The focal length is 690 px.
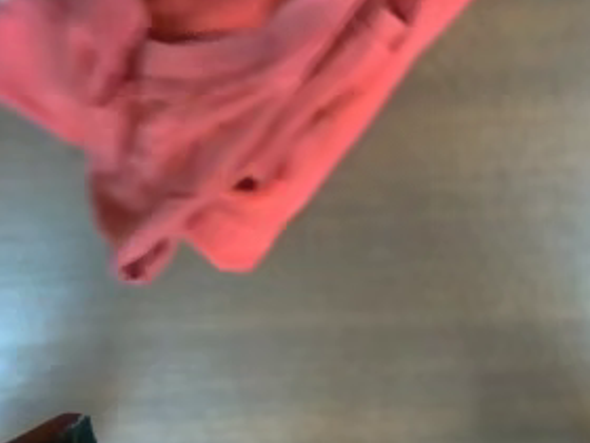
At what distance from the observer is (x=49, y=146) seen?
389 mm

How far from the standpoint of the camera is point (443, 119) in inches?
13.10

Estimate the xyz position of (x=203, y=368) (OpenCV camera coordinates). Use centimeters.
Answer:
(-5.1, 8.5, 41.7)

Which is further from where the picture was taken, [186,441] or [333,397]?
[186,441]

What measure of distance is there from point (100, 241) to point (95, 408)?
11.2 centimetres

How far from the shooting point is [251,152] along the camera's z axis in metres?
0.296

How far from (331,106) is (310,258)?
0.360 feet

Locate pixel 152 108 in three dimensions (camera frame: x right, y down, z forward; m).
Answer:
(-0.056, -0.046, 0.292)

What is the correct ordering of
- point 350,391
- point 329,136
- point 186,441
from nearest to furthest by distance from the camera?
point 329,136 < point 350,391 < point 186,441

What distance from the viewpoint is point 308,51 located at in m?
0.268

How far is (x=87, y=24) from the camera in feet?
0.946

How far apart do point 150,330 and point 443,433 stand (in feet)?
0.592

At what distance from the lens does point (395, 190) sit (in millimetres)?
352

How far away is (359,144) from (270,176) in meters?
0.059

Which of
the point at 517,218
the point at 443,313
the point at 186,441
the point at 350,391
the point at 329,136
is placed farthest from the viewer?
the point at 186,441

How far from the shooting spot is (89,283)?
1.358ft

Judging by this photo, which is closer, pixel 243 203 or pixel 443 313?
pixel 243 203

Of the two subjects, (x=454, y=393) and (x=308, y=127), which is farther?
(x=454, y=393)

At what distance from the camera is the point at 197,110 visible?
281 mm

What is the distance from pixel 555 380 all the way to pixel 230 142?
224mm

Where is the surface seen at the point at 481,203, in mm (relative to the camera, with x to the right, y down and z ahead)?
(96, -9, 343)

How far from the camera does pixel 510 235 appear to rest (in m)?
0.345

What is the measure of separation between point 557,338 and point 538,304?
23 millimetres
